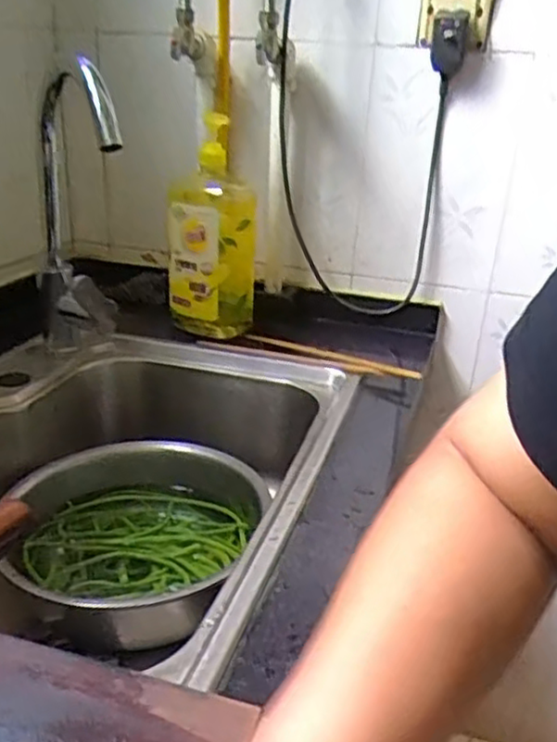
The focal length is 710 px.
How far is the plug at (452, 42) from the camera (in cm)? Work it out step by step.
Opposite edges: (452, 12), (444, 80)
Real span ≈ 8.4 cm
Apparent span = √((452 - 444)² + (80 - 12)²) = 68 px
Depth = focal length × real span / apparent span = 710 × 8.4 / 68 = 87.7 cm
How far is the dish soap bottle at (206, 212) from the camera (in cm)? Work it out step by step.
Opposite edges: (211, 112), (211, 339)
Real span ≈ 30.0 cm
Apparent span = 339 - 112 = 227 px
Depth = focal length × real span / apparent span = 710 × 30.0 / 227 = 93.8 cm
